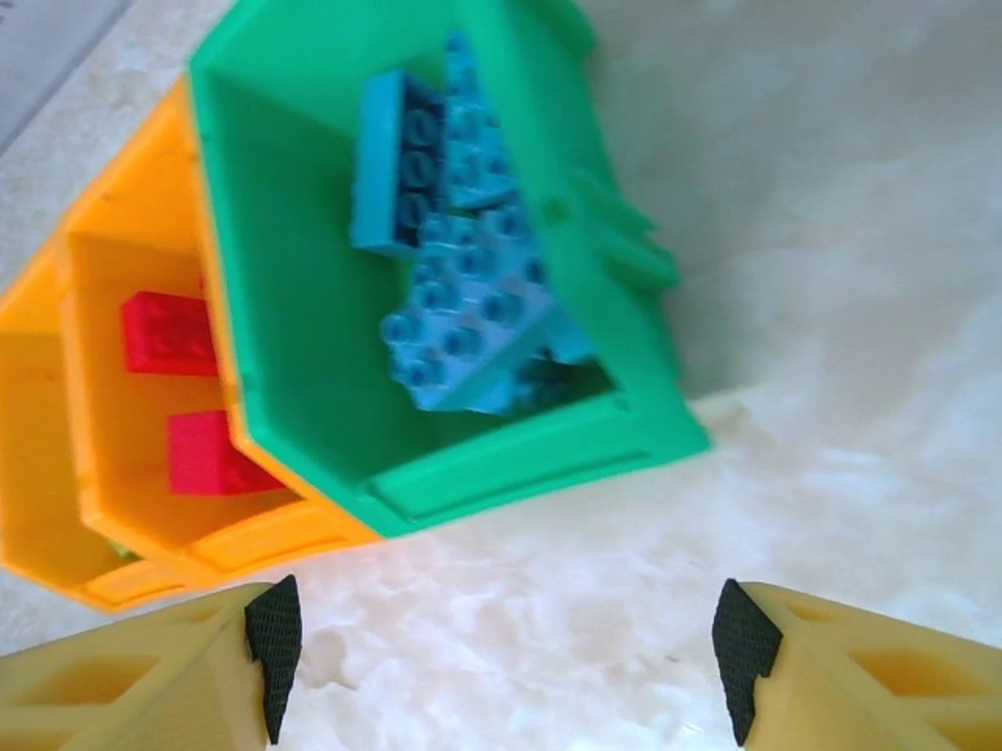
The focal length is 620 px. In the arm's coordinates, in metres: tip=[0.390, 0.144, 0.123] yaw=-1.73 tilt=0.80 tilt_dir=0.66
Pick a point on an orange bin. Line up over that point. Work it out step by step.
Orange bin: at (47, 546)
Going straight down, the gripper lands at: (728, 517)
Error right in the picture ~ -0.344 m
Error up in the picture ~ -0.039 m
Picture right, in the arm's axes = (cos(yaw), sin(yaw)) = (cos(-1.73), sin(-1.73)) = (-0.159, -0.987)
Picture up, in the arm's axes = (-sin(yaw), cos(yaw)) = (0.987, -0.159)
Move = error right * picture right + error up * picture up = -0.344 * (-0.159, -0.987) + (-0.039) * (0.987, -0.159) = (0.016, 0.346) m
New position = tip + move = (0.390, 0.144) + (0.016, 0.346) = (0.406, 0.490) m
Distance to move = sqrt(0.016**2 + 0.346**2) = 0.346 m
Lined up to begin with (within 0.02 m)? 0.346 >= 0.02, so no
